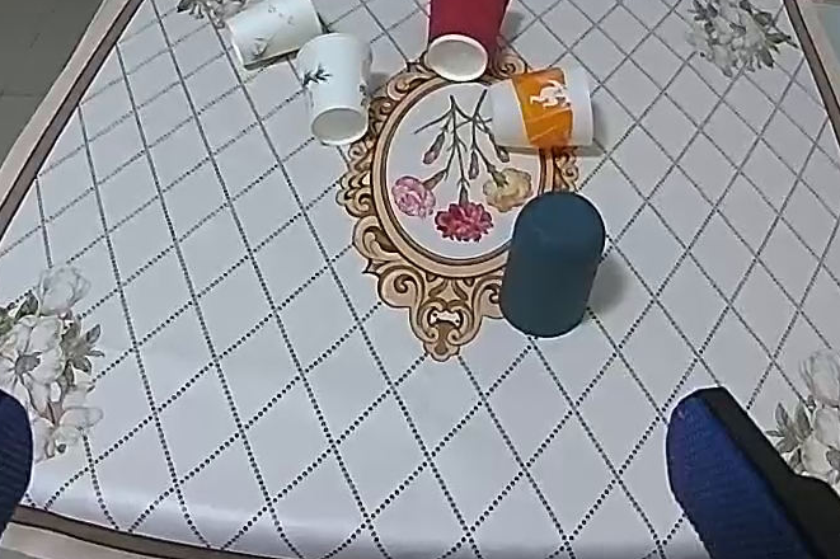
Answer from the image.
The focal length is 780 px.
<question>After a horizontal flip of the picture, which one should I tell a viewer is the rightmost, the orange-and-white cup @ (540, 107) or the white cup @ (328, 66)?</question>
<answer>The white cup</answer>
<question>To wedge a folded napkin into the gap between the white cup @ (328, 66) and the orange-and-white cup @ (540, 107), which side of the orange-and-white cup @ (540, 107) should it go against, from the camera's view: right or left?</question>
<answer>Left</answer>
